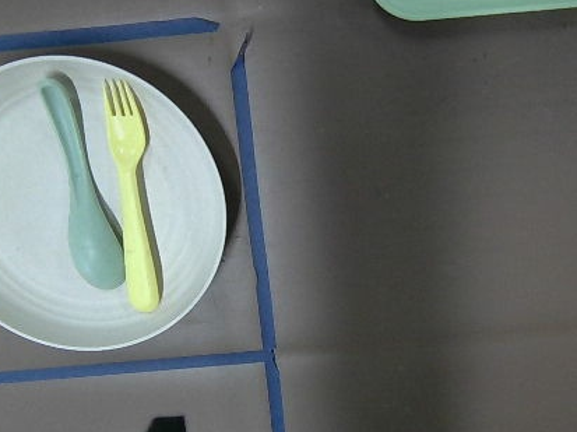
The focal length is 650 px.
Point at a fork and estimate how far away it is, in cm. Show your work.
Position in the image: (126, 134)
Edges: (119, 79), (149, 311)
Size in pixels = √((149 - 119)² + (311 - 79)²) = 234 px
Actual size ≈ 16.0 cm
Depth = focal length · actual size / size in pixels = 650 · 16.0 / 234 = 44.4 cm
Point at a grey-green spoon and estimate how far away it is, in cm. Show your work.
Position in the image: (95, 249)
Edges: (41, 84), (108, 289)
Size in pixels = √((108 - 41)² + (289 - 84)²) = 216 px
Actual size ≈ 14.7 cm
Depth = focal length · actual size / size in pixels = 650 · 14.7 / 216 = 44.2 cm
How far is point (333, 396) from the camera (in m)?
0.496
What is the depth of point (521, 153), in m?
0.441
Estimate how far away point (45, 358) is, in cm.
48.8
